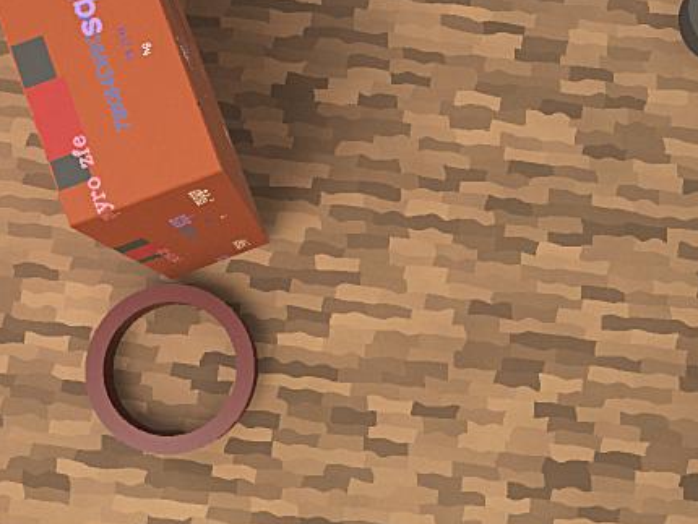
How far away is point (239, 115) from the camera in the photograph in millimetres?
601

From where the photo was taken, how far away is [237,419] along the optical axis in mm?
563

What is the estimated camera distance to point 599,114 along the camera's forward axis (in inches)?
23.66

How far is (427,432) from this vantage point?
0.58 m

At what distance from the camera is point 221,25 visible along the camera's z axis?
0.61 m

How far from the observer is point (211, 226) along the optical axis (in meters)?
0.48

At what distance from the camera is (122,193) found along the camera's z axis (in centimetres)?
37.5

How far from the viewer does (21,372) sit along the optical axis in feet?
1.92
